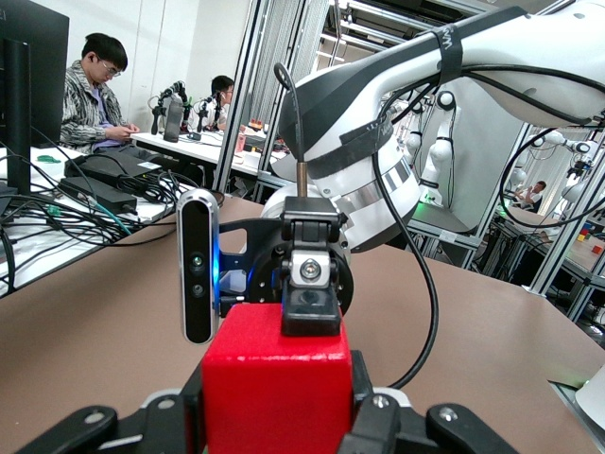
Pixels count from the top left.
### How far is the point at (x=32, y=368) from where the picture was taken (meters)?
0.426 meters.

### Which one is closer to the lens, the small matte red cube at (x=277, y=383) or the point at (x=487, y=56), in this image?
The small matte red cube at (x=277, y=383).

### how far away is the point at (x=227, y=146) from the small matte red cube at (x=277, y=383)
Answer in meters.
1.243 meters.

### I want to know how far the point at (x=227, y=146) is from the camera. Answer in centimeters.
127.9 centimeters.

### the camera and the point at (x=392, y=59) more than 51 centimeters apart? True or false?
False.

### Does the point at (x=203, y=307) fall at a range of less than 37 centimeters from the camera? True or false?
True.

